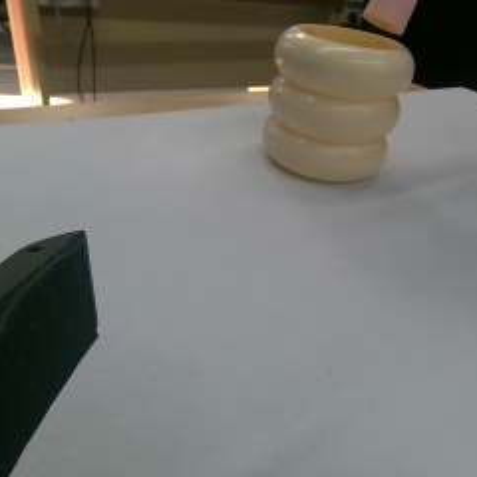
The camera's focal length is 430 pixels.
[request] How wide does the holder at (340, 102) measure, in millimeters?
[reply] The estimated width of the holder at (340, 102) is 96 mm.
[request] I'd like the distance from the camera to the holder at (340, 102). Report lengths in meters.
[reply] From the viewpoint of this photo, the holder at (340, 102) is 0.297 m away.
